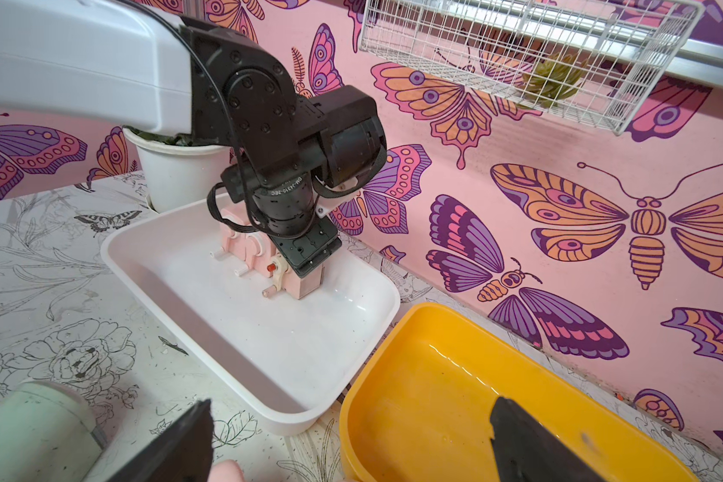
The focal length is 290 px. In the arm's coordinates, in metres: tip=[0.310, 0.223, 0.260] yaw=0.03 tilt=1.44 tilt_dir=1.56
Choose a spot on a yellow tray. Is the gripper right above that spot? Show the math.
Yellow tray: pixel (416, 428)
Where the gripper would land: below the image
Offset right in the image: about 0.135 m
Offset up in the image: about 0.127 m
Image right, in the arm's axes = (cos(yaw), sin(yaw)) = (cos(0.03), sin(0.03)) = (1.000, 0.030)
Image up, in the arm's axes = (-sin(yaw), cos(yaw)) = (-0.030, 1.000)
Move = offset right * image right + offset up * image up = 0.135 * (1.000, 0.030) + 0.127 * (-0.030, 1.000) = (0.131, 0.131) m
Goal = tip + move = (0.310, 0.223) + (0.131, 0.131) = (0.441, 0.354) m
Length of the move = sqrt(0.131^2 + 0.131^2) = 0.185 m
Lined up (within 0.02 m)? 0.185 >= 0.02, so no
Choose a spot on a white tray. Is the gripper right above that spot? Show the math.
White tray: pixel (287, 350)
Where the gripper would land: below the image
Offset right in the image: about -0.035 m
Offset up in the image: about 0.204 m
Image right, in the arm's axes = (cos(yaw), sin(yaw)) = (cos(0.03), sin(0.03)) = (1.000, 0.030)
Image up, in the arm's axes = (-sin(yaw), cos(yaw)) = (-0.030, 1.000)
Move = offset right * image right + offset up * image up = -0.035 * (1.000, 0.030) + 0.204 * (-0.030, 1.000) = (-0.041, 0.203) m
Goal = tip + move = (0.310, 0.223) + (-0.041, 0.203) = (0.269, 0.426) m
Length of the move = sqrt((-0.041)^2 + 0.203^2) = 0.207 m
Lined up (within 0.02 m)? 0.207 >= 0.02, so no
